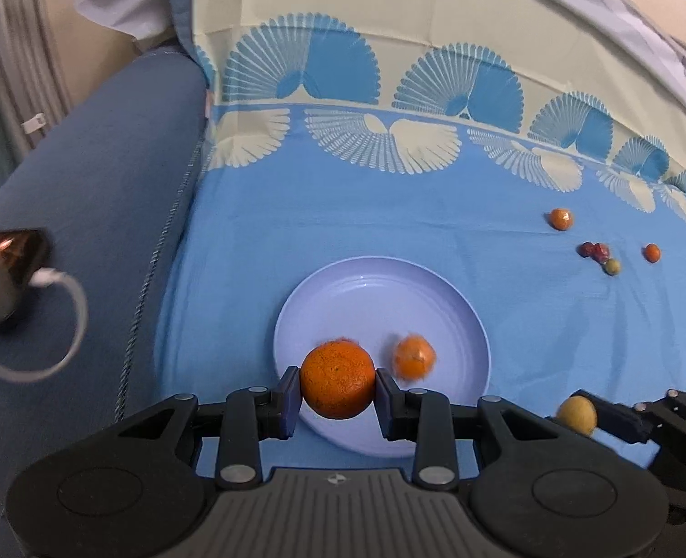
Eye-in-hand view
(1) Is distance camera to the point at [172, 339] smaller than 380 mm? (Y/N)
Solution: Y
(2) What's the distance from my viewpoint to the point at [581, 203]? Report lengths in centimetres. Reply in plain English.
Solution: Measured from the camera, the point at [581, 203] is 50.6 cm away.
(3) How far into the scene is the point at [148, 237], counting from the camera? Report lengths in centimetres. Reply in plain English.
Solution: Seen from the camera, the point at [148, 237] lies at a depth of 30.0 cm.
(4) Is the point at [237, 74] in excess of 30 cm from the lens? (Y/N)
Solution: Y
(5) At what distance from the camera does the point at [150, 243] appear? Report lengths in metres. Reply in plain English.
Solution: In camera coordinates, the point at [150, 243] has a depth of 0.304 m.
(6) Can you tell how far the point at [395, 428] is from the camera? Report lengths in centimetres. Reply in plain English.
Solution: From the viewpoint of this photo, the point at [395, 428] is 9.6 cm away.
